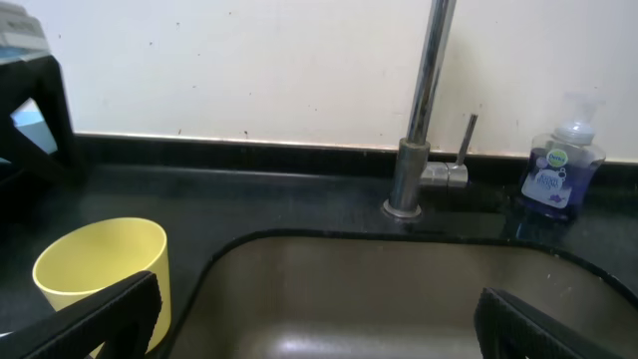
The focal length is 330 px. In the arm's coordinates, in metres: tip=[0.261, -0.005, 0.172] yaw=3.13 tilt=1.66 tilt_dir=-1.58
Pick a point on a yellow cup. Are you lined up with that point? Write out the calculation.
Yellow cup: at (100, 264)
Where the gripper would land, going straight down: below the image
Error right in the image: about -0.166 m
Error up in the image: about 0.094 m
Image right, in the arm's axes = (cos(yaw), sin(yaw)) = (cos(3.13), sin(3.13)) = (-1.000, 0.012)
Image up, in the arm's axes = (-sin(yaw), cos(yaw)) = (-0.012, -1.000)
Move = error right * image right + error up * image up = -0.166 * (-1.000, 0.012) + 0.094 * (-0.012, -1.000) = (0.165, -0.096) m
Goal = tip + move = (0.261, -0.005) + (0.165, -0.096) = (0.426, -0.101) m
Distance to move = sqrt(0.165^2 + (-0.096)^2) = 0.191 m
Lined up (within 0.02 m)? 0.191 >= 0.02, so no
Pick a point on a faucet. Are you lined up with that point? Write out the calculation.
Faucet: at (424, 119)
Where the gripper would land, going straight down: below the image
Error right in the image: about 0.093 m
Error up in the image: about 0.267 m
Image right, in the arm's axes = (cos(yaw), sin(yaw)) = (cos(3.13), sin(3.13)) = (-1.000, 0.012)
Image up, in the arm's axes = (-sin(yaw), cos(yaw)) = (-0.012, -1.000)
Move = error right * image right + error up * image up = 0.093 * (-1.000, 0.012) + 0.267 * (-0.012, -1.000) = (-0.096, -0.266) m
Goal = tip + move = (0.261, -0.005) + (-0.096, -0.266) = (0.165, -0.271) m
Distance to move = sqrt((-0.096)^2 + (-0.266)^2) = 0.283 m
Lined up (within 0.02 m)? 0.283 >= 0.02, so no
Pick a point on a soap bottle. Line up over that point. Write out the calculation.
Soap bottle: at (563, 164)
Where the gripper would land, going straight down: below the image
Error right in the image: about 0.270 m
Error up in the image: about 0.290 m
Image right, in the arm's axes = (cos(yaw), sin(yaw)) = (cos(3.13), sin(3.13)) = (-1.000, 0.012)
Image up, in the arm's axes = (-sin(yaw), cos(yaw)) = (-0.012, -1.000)
Move = error right * image right + error up * image up = 0.270 * (-1.000, 0.012) + 0.290 * (-0.012, -1.000) = (-0.273, -0.287) m
Goal = tip + move = (0.261, -0.005) + (-0.273, -0.287) = (-0.012, -0.292) m
Distance to move = sqrt((-0.273)^2 + (-0.287)^2) = 0.396 m
Lined up before moving (within 0.02 m)? 0.396 >= 0.02, so no
